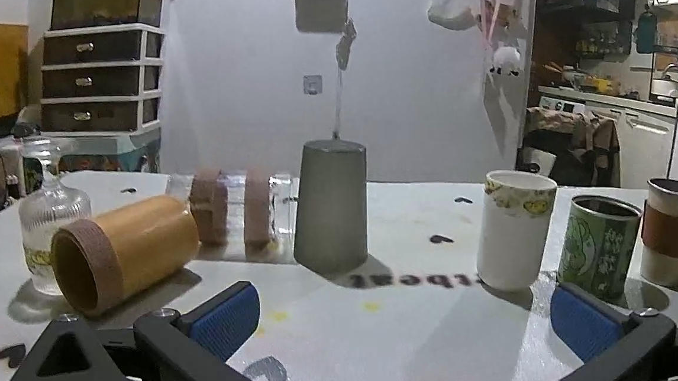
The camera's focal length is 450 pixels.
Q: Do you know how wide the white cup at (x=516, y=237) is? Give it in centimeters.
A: 5.9 cm.
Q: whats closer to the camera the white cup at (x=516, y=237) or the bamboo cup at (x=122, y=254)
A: The bamboo cup.
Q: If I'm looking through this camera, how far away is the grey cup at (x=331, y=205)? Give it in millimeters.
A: 393 mm.
